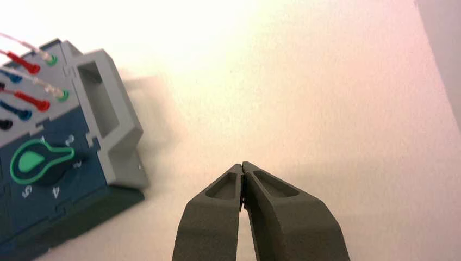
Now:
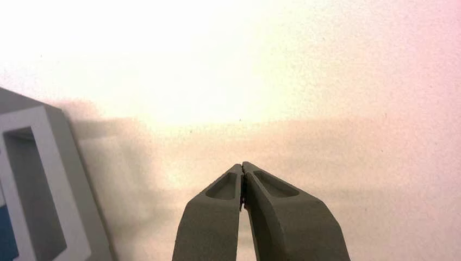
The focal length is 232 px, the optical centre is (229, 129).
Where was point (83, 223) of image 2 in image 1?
[129, 113]
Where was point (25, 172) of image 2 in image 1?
[89, 90]
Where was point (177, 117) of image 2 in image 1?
[187, 72]
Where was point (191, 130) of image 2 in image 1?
[197, 80]
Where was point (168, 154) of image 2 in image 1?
[181, 97]
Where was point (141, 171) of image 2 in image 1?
[161, 110]
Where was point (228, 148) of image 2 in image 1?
[224, 90]
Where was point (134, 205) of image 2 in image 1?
[156, 133]
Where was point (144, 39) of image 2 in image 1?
[161, 25]
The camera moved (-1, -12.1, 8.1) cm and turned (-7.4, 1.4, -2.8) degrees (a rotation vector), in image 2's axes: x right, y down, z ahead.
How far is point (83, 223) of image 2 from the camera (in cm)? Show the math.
Match in image 1: (129, 113)
Lens distortion: small
Corrected for the turn = (129, 113) rotated by (7.4, -1.4, 2.8) degrees = (122, 77)
Disparity in y = 77 - 223 = -146 px
Pixels from centre = 77 - 129 = -52 px
Depth = (focal length * move down - pixels from centre * move ahead) / disparity = (232 * (-12.1) - (-52) * 8.1) / (-146) = (-2807.2 - (-421.2)) / (-146) = -2386 / (-146) = 16.3 cm
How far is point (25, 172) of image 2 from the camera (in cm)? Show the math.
Match in image 1: (89, 90)
Lens distortion: small
Corrected for the turn = (89, 90) rotated by (7.4, -1.4, 2.8) degrees = (79, 50)
Disparity in y = 50 - 172 = -122 px
Pixels from centre = 50 - 129 = -79 px
Depth = (focal length * move down - pixels from centre * move ahead) / disparity = (232 * (-12.1) - (-79) * 8.1) / (-122) = (-2807.2 - (-639.9)) / (-122) = -2167.3 / (-122) = 17.8 cm
